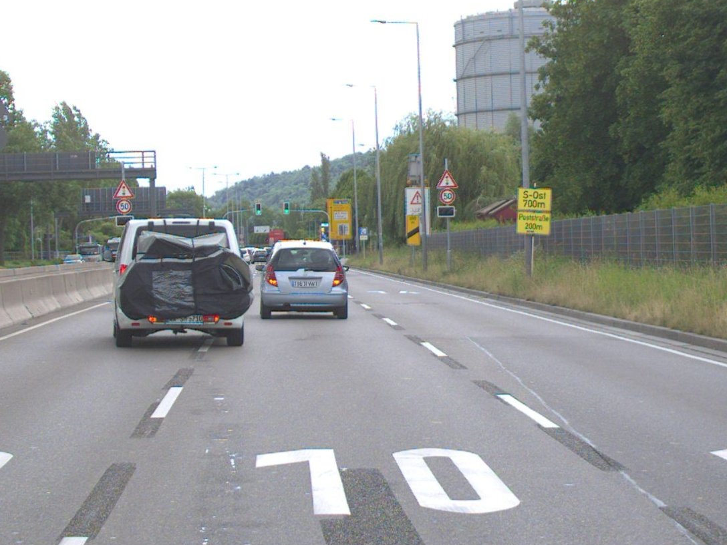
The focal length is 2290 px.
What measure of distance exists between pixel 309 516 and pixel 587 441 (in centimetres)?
526

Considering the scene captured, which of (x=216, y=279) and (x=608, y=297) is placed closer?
(x=216, y=279)

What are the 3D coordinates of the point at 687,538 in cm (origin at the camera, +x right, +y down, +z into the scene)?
(166, 136, 1174)

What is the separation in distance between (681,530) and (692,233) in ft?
140

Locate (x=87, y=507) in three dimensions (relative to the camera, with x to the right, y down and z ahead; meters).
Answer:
(-1.59, 1.34, 13.17)

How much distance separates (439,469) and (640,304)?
86.8 ft

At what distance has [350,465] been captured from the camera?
51.3 feet

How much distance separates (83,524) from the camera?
12.3m

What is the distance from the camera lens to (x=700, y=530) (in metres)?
12.0

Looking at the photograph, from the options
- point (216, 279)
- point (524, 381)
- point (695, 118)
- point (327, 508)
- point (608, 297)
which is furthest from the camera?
point (695, 118)

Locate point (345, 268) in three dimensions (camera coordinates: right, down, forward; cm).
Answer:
(-37, -7, 4512)

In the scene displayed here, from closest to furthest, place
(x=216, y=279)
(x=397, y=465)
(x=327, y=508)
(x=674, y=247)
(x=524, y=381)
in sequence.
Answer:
1. (x=327, y=508)
2. (x=397, y=465)
3. (x=524, y=381)
4. (x=216, y=279)
5. (x=674, y=247)

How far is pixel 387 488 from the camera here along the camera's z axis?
556 inches

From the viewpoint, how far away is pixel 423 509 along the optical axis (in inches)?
507

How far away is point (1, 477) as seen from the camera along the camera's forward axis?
1478cm

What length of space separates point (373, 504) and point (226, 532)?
1.48 metres

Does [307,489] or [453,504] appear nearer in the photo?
[453,504]

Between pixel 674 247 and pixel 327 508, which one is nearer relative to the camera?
pixel 327 508

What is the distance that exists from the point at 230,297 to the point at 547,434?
13.4 m

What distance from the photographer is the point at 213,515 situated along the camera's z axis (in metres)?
12.8

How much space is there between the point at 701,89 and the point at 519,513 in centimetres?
6315

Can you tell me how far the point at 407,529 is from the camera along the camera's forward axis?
12.2 meters

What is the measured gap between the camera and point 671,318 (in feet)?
125
